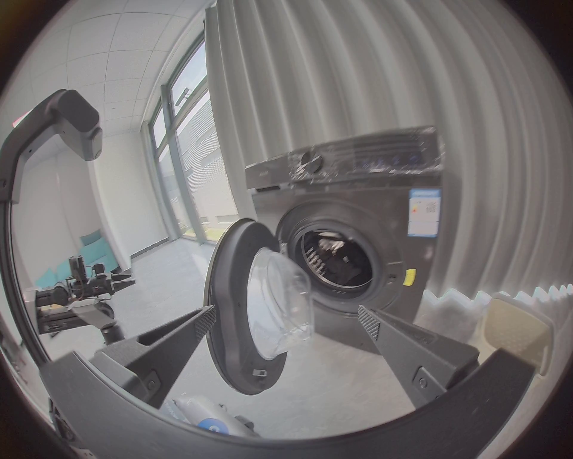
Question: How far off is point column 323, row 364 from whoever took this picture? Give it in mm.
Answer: 543 mm.

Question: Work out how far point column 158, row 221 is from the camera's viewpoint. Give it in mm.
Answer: 2956 mm.

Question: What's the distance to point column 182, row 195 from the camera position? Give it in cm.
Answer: 215.8 cm.

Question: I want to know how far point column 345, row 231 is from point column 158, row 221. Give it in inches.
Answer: 159.3 in.

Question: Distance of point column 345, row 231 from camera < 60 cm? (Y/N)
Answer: Y.

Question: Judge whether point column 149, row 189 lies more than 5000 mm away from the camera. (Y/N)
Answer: N.

